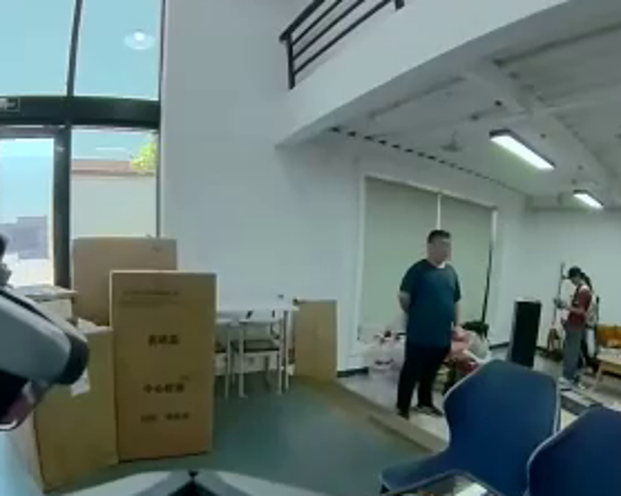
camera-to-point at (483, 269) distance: 6.1 m
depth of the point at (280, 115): 3.6 m
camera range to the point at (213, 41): 3.4 m
